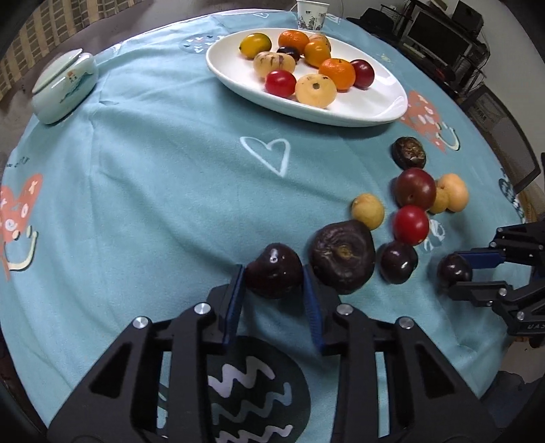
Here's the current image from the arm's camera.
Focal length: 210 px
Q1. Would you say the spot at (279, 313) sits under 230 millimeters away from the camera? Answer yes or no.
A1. Yes

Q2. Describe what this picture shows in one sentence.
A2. Black robotic grippers reach over a table with a blue cloth, where one holds a dark round object near scattered fruit-like items and a white plate of more of them.

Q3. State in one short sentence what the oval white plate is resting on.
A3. The plate is on a table covered with a blue cloth.

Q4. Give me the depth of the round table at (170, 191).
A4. ~140 millimeters

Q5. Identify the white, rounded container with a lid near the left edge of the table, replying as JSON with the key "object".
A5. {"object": "lidded pot"}

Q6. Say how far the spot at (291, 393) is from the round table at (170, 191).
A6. ~161 millimeters

